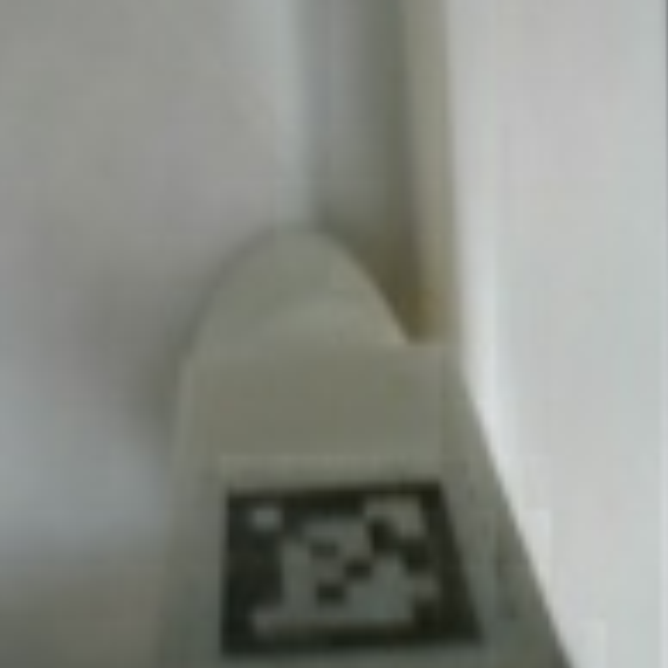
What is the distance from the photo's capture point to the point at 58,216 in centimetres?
14.8

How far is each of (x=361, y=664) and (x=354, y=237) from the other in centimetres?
8.3

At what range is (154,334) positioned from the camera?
0.499ft

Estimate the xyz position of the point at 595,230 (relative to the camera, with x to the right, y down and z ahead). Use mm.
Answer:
(31, -7, 131)

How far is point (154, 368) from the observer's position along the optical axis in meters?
0.153

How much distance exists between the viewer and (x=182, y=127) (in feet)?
0.488

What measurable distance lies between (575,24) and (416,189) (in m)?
0.031

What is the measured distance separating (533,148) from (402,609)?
0.194 feet

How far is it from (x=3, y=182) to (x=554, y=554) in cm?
7.8

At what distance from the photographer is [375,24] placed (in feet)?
0.493

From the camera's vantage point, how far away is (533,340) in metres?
0.132

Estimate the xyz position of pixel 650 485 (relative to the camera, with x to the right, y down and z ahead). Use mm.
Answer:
(39, 11, 137)

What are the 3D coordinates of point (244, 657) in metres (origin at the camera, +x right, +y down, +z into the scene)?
(-0.006, 0.012, 0.073)

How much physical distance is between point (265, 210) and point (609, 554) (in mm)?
53

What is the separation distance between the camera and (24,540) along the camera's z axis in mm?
153

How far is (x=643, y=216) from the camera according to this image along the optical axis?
0.432 feet

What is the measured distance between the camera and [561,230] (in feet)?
0.428
